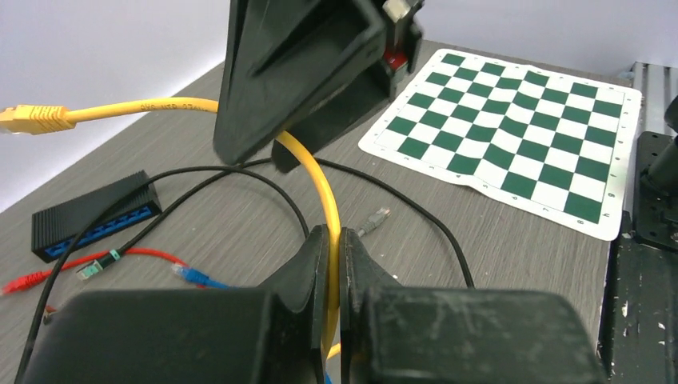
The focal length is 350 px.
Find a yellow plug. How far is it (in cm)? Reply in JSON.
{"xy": [24, 119], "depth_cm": 13.7}
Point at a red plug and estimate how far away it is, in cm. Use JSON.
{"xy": [26, 282], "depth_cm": 38.7}
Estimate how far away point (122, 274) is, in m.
0.397
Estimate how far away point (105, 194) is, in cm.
44.8
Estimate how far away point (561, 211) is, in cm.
41.1
